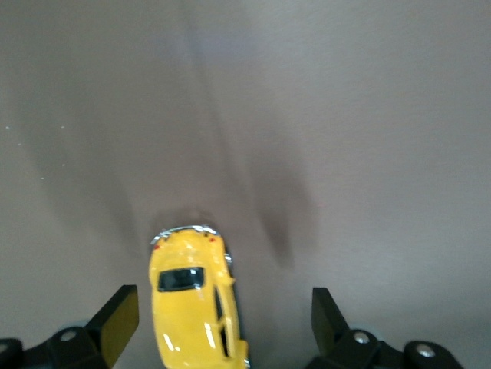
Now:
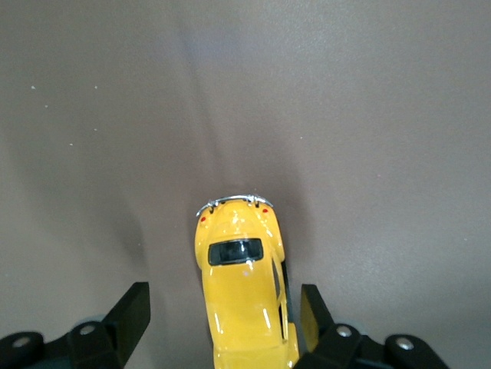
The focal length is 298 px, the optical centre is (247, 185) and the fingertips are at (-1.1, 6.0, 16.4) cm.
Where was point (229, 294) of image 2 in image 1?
[175, 317]
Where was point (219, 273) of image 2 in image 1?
[165, 298]
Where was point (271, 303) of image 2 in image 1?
[212, 325]
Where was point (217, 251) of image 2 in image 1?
[165, 279]
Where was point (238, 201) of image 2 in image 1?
[189, 231]
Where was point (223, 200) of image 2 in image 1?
[177, 229]
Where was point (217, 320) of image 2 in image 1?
[166, 340]
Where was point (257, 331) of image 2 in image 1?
[200, 350]
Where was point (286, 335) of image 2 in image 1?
[231, 353]
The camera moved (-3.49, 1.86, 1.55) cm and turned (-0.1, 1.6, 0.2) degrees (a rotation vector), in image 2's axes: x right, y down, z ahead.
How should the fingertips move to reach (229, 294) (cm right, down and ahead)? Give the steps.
Same point in image 1: (175, 317)
Lens distortion: small
Corrected for the turn = (175, 317) rotated by (0.1, -1.6, -0.2) degrees = (167, 318)
Shift in x = 167 - 229 = -62 px
Pixels from centre = 167 - 247 = -80 px
Depth = (focal length * move right - pixels from centre * move ahead) / shift = (298 * (-3.49) - (-80) * 1.55) / (-62) = (-1040.02 - (-124)) / (-62) = -916.02 / (-62) = 14.8 cm
Right of the camera = (x - centre x) * depth / focal length = (229 - 247) * 14.8 / 298 = -0.9 cm
Down from the camera = (y - centre y) * depth / focal length = (294 - 185) * 14.8 / 298 = 5.4 cm
From the fingertips = (right, down, depth) - fingertips = (-0.9, 5.4, 14.8) - (-1.1, 6.0, 16.4) = (0.2, -0.6, -1.6) cm
Between the fingers? yes
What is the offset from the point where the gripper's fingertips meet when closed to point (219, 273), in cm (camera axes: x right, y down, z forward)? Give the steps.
Same point in image 1: (165, 298)
Lens distortion: small
Corrected for the turn = (165, 298) rotated by (0.1, -1.6, -0.2) degrees = (156, 299)
Shift in x = 156 - 219 = -63 px
Pixels from centre = 156 - 247 = -91 px
Depth = (focal length * move right - pixels from centre * move ahead) / shift = (298 * (-3.49) - (-91) * 1.55) / (-63) = (-1040.02 - (-141.05)) / (-63) = -898.97 / (-63) = 14.3 cm
Right of the camera = (x - centre x) * depth / focal length = (219 - 247) * 14.3 / 298 = -1.3 cm
Down from the camera = (y - centre y) * depth / focal length = (273 - 185) * 14.3 / 298 = 4.2 cm
From the fingertips = (right, down, depth) - fingertips = (-1.3, 4.2, 14.3) - (-1.1, 6.0, 16.4) = (-0.2, -1.8, -2.1) cm
Between the fingers? no
